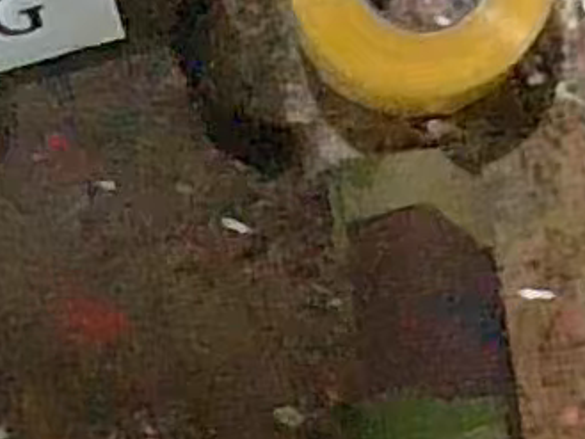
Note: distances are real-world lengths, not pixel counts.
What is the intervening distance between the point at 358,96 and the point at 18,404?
0.890 feet

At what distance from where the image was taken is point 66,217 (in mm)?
665

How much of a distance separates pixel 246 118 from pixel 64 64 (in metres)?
0.11

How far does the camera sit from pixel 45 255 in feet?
2.17

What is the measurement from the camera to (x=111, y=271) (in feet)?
2.17

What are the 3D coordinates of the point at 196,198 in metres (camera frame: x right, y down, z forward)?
(-0.058, -0.013, 0.665)

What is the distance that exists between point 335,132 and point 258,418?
17.8cm

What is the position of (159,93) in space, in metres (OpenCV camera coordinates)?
(-0.081, -0.076, 0.673)

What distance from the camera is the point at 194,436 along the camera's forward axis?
2.111 feet

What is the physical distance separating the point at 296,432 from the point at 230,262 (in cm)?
10.8

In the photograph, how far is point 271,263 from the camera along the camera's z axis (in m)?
0.65

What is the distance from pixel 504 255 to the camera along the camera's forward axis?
64.8 cm

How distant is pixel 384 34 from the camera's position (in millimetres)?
642

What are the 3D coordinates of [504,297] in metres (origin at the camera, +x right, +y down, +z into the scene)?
(0.125, 0.046, 0.645)

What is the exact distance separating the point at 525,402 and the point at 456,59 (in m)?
0.20

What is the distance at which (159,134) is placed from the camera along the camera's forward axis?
67.1 cm

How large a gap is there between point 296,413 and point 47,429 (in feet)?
0.49

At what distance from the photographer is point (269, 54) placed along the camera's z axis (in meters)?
0.67
